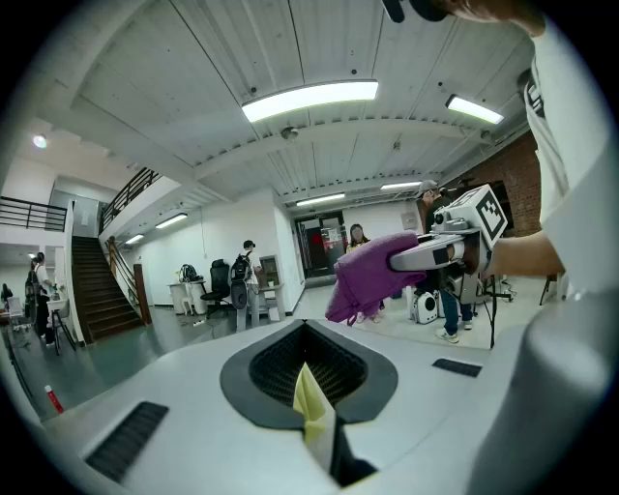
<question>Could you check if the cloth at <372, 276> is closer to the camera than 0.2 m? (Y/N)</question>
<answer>Y</answer>
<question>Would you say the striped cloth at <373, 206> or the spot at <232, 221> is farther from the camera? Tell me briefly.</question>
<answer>There isn't a striped cloth in this view.</answer>
